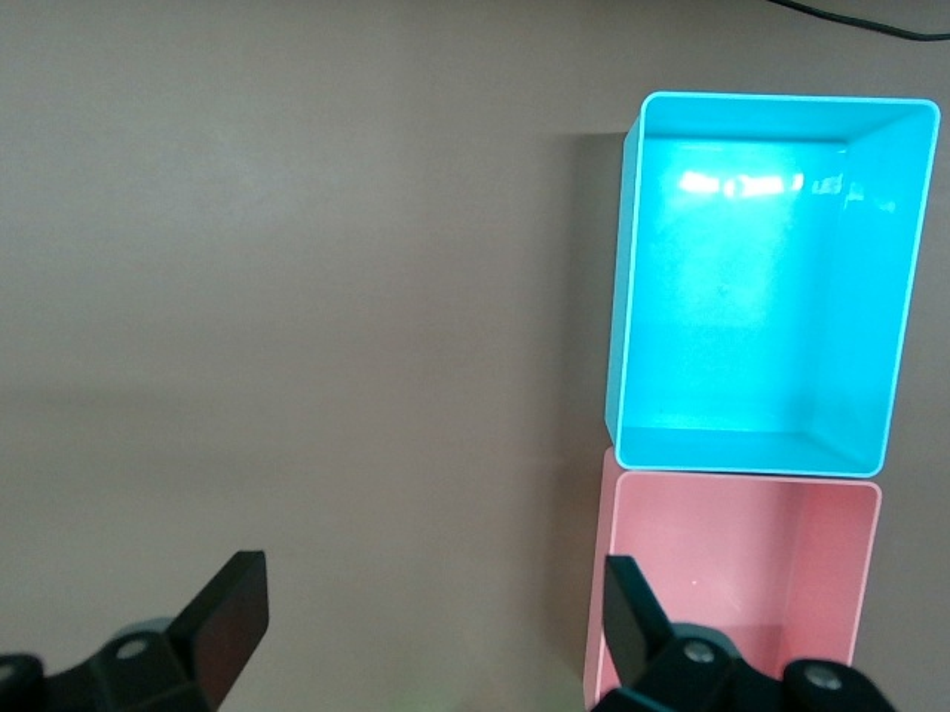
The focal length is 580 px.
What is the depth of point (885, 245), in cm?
50.7
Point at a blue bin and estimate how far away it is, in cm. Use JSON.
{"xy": [774, 208], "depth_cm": 57.3}
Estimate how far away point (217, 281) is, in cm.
59.3
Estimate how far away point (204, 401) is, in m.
0.615
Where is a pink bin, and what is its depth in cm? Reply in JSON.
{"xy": [760, 559], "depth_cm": 63.1}
